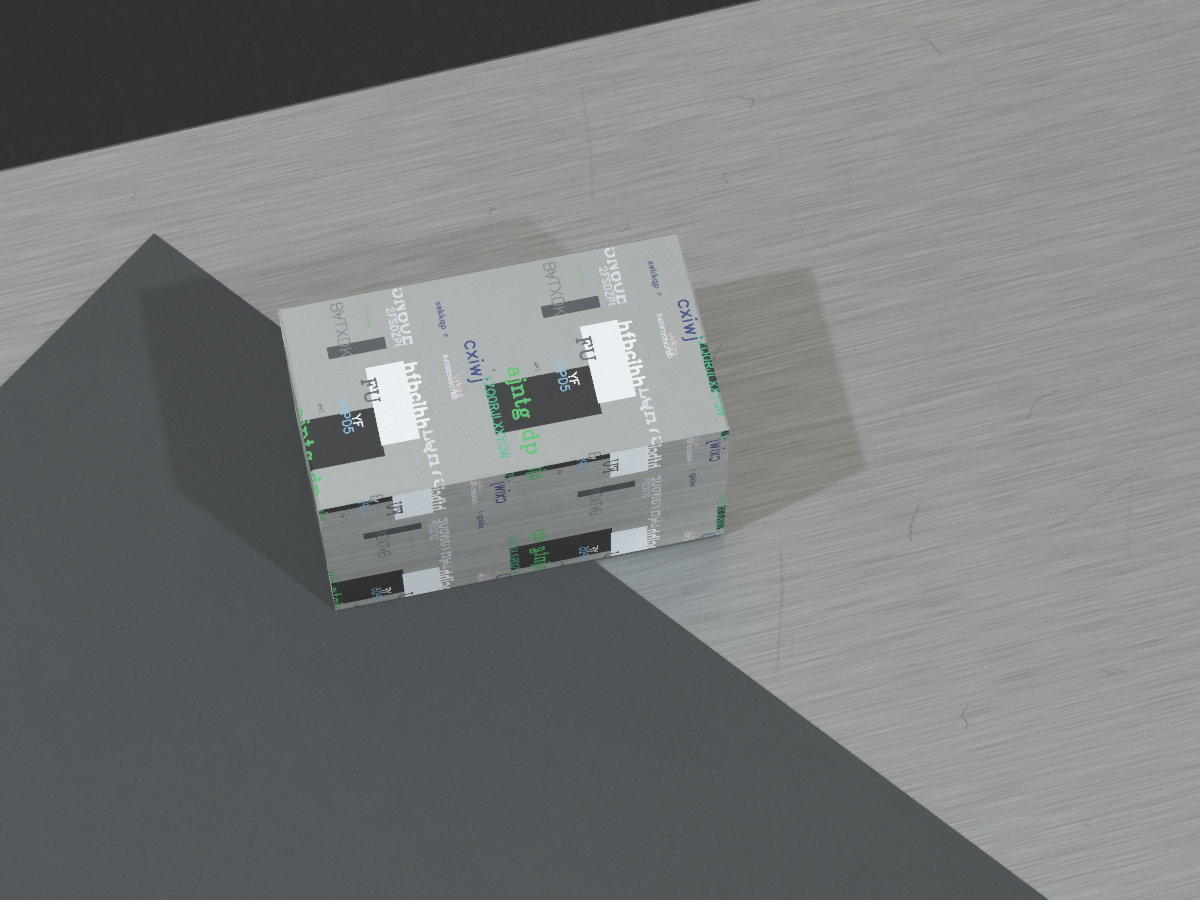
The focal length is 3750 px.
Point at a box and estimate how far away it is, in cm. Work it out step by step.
Pixel: (508, 420)
Endpoints: (305, 460), (715, 378)
Size in the image = √((715 − 305)² + (460 − 378)²) = 418 px
Physical size ≈ 12.4 cm
Distance from the camera = focal length × physical size ÷ size in the image = 3750 × 12.4 ÷ 418 = 111.2 cm
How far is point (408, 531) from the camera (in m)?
1.123
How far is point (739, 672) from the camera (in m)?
1.153
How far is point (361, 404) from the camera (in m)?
1.111
